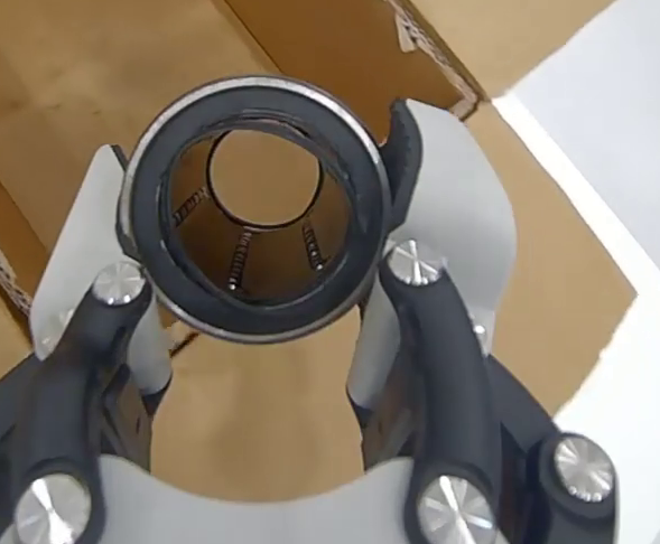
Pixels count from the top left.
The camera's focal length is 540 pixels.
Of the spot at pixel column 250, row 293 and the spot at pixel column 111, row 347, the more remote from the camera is the spot at pixel column 250, row 293.
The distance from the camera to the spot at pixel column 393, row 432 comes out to 85 mm.
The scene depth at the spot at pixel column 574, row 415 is 452 mm.
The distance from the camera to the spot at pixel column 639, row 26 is 1412 mm.
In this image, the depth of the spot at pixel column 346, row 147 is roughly 96 mm.
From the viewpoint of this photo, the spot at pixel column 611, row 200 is 1276 mm away.
